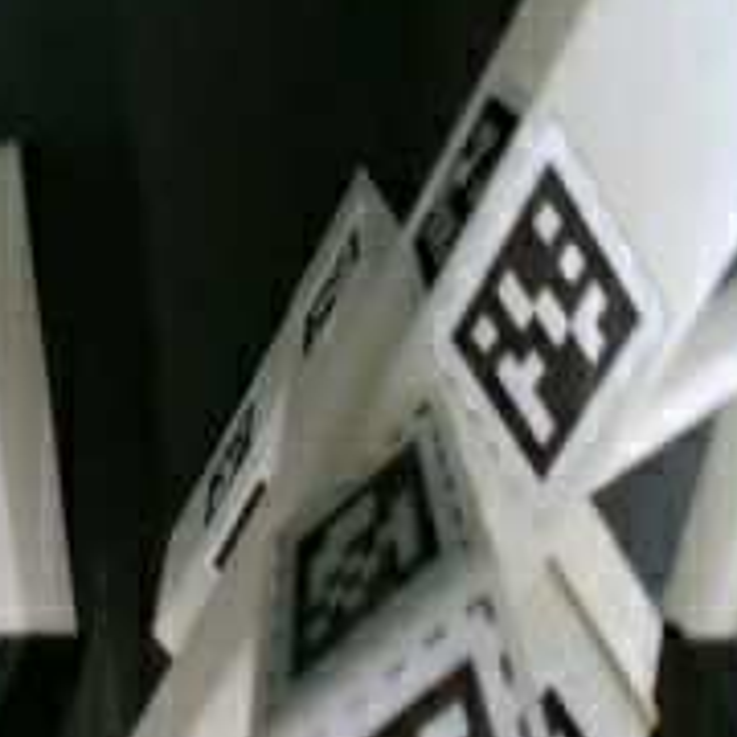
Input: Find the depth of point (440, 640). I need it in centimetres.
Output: It's roughly 7 centimetres from the lens.
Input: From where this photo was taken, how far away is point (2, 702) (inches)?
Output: Approximately 3 inches.
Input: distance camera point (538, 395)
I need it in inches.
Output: The depth is 4 inches.
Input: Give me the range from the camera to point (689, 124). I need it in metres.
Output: I'd estimate 0.09 metres.
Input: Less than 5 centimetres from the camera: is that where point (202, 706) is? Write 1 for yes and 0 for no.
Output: 0
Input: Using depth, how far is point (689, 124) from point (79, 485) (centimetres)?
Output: Approximately 18 centimetres.
